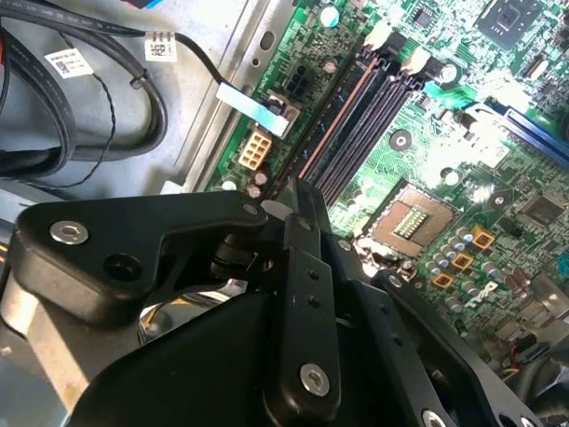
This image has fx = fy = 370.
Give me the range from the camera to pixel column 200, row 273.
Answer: Around 10.4 centimeters
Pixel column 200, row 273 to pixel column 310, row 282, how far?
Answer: Around 3.4 centimeters
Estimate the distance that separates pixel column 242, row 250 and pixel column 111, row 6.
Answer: Around 14.2 centimeters
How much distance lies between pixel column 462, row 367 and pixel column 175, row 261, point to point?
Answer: Around 7.6 centimeters
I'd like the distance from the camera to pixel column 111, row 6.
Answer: Around 17.0 centimeters
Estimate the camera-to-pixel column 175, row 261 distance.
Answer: Around 9.3 centimeters
